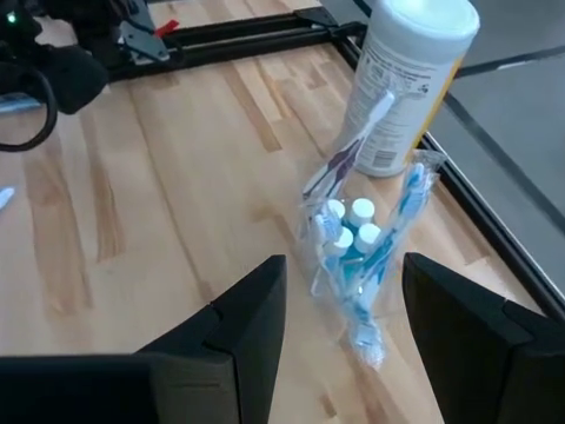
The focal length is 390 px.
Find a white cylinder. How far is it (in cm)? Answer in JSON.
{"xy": [420, 30], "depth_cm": 35.6}
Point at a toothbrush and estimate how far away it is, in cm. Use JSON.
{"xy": [0, 199], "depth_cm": 42.1}
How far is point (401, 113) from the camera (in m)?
0.426
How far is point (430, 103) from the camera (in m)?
0.422
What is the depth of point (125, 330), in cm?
37.2
